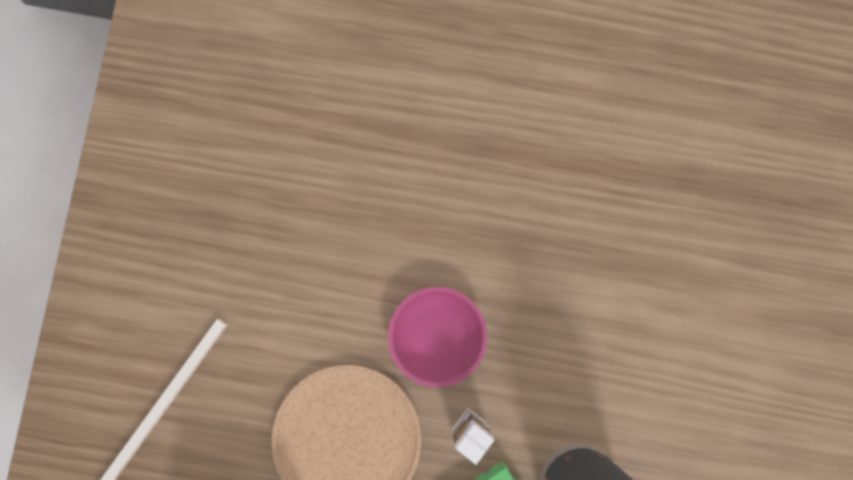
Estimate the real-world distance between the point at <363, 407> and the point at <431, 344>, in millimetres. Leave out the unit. 82
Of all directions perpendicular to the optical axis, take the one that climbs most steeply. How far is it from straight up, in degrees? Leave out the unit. 85
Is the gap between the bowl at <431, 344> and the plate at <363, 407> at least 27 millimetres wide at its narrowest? no
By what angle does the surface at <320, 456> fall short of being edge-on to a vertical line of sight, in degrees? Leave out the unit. 90
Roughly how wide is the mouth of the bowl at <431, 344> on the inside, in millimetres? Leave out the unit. 78
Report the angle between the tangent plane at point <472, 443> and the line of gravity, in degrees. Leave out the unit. 89
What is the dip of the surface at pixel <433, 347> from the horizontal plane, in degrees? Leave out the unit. 0
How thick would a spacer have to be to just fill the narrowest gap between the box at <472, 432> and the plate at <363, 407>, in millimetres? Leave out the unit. 28
